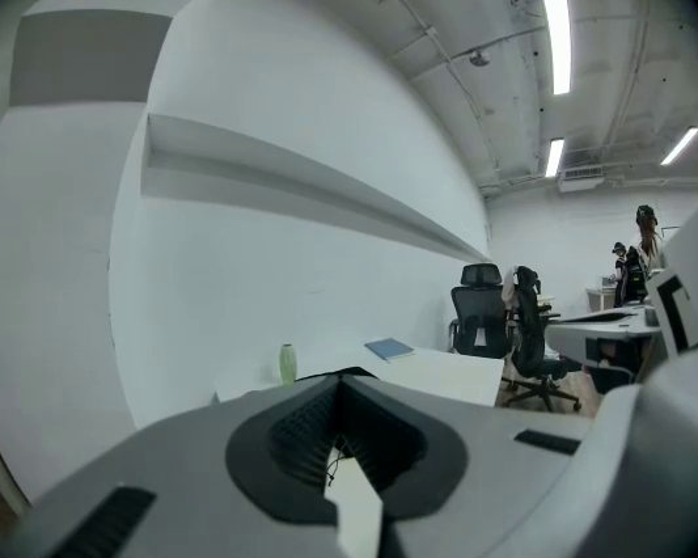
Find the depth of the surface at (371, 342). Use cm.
92 cm

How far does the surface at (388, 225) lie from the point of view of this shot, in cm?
109 cm

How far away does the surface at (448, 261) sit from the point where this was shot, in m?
1.83 m

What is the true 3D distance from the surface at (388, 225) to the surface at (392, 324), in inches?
22 in

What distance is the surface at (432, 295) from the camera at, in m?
1.51 m

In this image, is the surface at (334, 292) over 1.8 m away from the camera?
Nope

